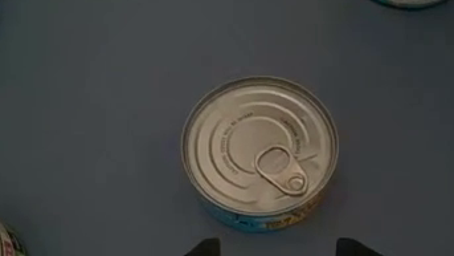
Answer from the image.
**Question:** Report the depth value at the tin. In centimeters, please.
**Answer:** about 23.5 cm

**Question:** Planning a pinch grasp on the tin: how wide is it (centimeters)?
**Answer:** about 8.3 cm

